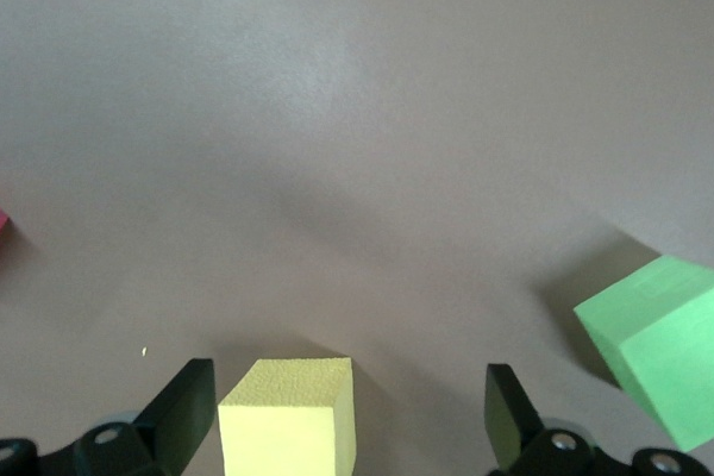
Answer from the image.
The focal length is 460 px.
Input: Which side should the loose yellow block near (286, 423) be moved toward, right or left in this photo, to come in line with the gripper?
Output: right
Input: On which side of the green block near (670, 345) do the gripper's jaws appear in the photo, left or right?
Output: left
Input: hey, in this photo is the red block near (1, 220) on the left or right side of the loose yellow block near (286, 423)?
Output: left
Input: Is 7 cm of forward travel too little to carry the fingertips to the point where they line up with the green block near (670, 345)?
Output: no
Input: Would moving the gripper ahead by 7 cm leave its fingertips short of the red block near (1, 220)?
Output: yes
Input: If someone slid the loose yellow block near (286, 423) over to the green block near (670, 345), would it travel up or down in the frame?
Output: up
Input: Will moving the gripper forward by 10 cm undershoot the loose yellow block near (286, 423) at the fingertips?
Output: no
